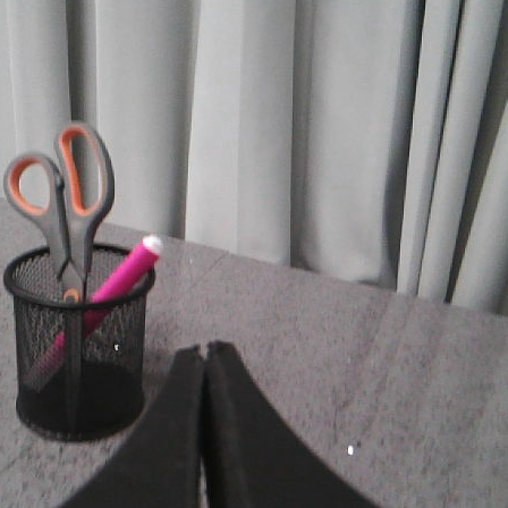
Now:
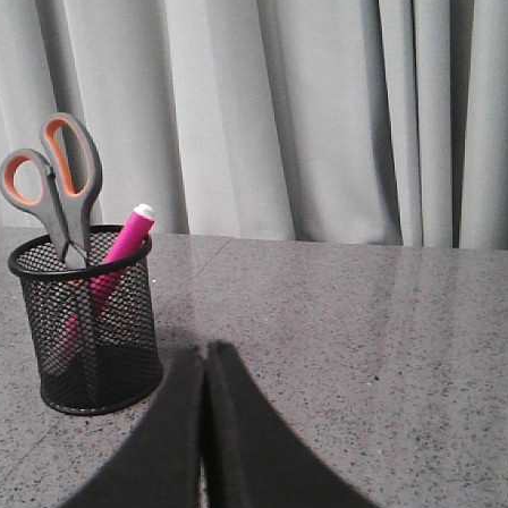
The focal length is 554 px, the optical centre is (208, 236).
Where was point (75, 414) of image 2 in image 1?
[50, 438]
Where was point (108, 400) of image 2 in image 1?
[85, 428]
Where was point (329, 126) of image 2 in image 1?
[344, 158]
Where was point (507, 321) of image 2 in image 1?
[492, 398]
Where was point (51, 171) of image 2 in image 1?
[61, 182]
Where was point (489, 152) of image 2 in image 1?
[499, 215]
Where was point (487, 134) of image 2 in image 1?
[500, 197]
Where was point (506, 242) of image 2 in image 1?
[497, 303]
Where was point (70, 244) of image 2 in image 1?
[70, 262]
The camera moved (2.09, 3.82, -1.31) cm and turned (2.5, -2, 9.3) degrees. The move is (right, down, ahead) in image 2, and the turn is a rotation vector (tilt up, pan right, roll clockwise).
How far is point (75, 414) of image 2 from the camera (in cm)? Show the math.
Same point in image 1: (50, 438)
Lens distortion: small
Corrected for the turn = (50, 438) rotated by (-2.5, 2, -9.3) degrees = (105, 486)
Disparity in y = 486 − 414 = 72 px
Pixels from centre = 486 − 236 = 250 px
Depth = (focal length × move down − pixels from centre × move ahead) / disparity = (554 × 3.82 − 250 × (-1.31)) / 72 = (2116.28 − (-327.5)) / 72 = 2443.78 / 72 = 33.9 cm
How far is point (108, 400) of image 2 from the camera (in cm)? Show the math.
Same point in image 1: (85, 428)
Lens distortion: small
Corrected for the turn = (85, 428) rotated by (-2.5, 2, -9.3) degrees = (138, 470)
Disparity in y = 470 − 400 = 70 px
Pixels from centre = 470 − 236 = 234 px
Depth = (focal length × move down − pixels from centre × move ahead) / disparity = (554 × 3.82 − 234 × (-1.31)) / 70 = (2116.28 − (-306.54)) / 70 = 2422.82 / 70 = 34.6 cm
